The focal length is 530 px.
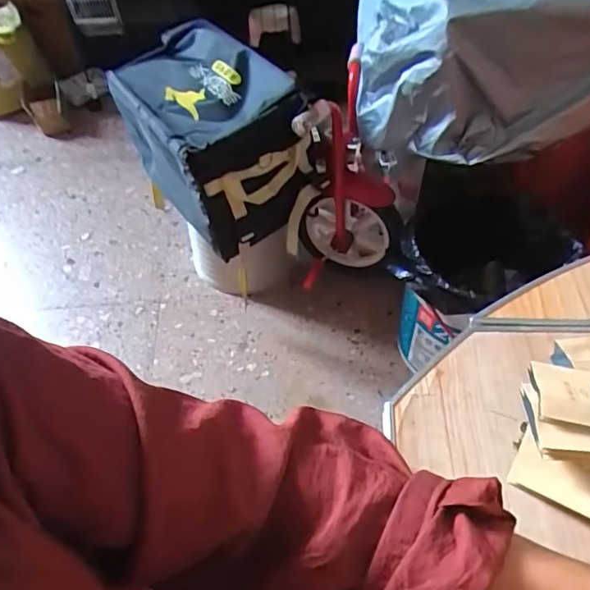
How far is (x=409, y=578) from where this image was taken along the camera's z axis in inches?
10.38

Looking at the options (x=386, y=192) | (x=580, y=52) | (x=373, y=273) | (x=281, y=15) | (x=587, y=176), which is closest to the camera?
(x=580, y=52)

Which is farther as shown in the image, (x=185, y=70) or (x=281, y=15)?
(x=281, y=15)

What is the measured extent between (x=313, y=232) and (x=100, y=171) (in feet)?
2.597

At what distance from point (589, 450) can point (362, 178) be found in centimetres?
93.2

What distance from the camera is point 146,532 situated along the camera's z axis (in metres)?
0.278

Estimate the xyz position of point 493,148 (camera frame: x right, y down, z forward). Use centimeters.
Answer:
(35.2, -25.9, 93.4)

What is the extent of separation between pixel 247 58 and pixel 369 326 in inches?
26.92

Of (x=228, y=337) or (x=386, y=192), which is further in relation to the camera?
(x=228, y=337)

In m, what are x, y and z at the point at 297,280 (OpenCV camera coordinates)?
(0.006, -0.038, 1.351)

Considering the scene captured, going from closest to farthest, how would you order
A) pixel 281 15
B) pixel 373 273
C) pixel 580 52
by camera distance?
pixel 580 52 < pixel 373 273 < pixel 281 15

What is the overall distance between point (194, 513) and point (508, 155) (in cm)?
89.3

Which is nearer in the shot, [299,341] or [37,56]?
[299,341]

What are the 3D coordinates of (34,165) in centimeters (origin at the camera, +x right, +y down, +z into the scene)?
(-86.8, -43.3, 175.6)

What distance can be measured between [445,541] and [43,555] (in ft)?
0.623

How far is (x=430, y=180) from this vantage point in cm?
103.3

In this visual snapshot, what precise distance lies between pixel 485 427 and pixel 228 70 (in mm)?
923

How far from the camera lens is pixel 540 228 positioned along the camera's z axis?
112.3 cm

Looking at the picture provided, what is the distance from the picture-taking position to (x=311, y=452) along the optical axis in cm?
30.7

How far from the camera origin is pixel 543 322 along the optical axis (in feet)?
1.381

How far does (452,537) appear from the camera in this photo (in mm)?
270

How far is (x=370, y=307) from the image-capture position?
4.349 ft

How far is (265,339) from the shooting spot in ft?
4.219
